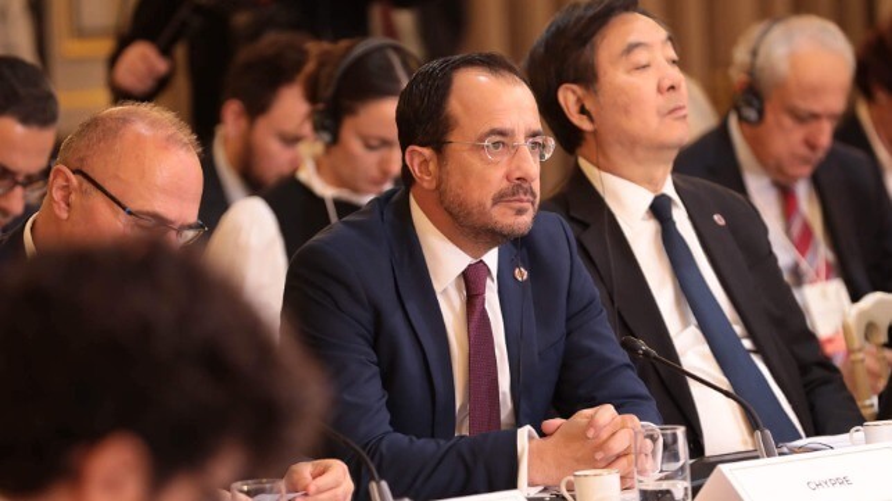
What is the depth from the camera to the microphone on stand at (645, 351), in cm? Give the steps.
Opposite edges: (628, 336), (777, 455)
Real size parallel to the image plane ≈ 27.9 cm
Apparent size = √((777 - 628)² + (455 - 336)²) = 191 px
Focal length ≈ 2940 px
Distance = focal length × real size / apparent size = 2940 × 27.9 / 191 = 429.5 cm
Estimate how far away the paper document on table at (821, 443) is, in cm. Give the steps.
Opposite edges: (778, 449), (860, 440)
Real size parallel to the image plane ≈ 12.9 cm
Apparent size = √((860 - 778)² + (449 - 440)²) = 82 px
Distance = focal length × real size / apparent size = 2940 × 12.9 / 82 = 462.5 cm
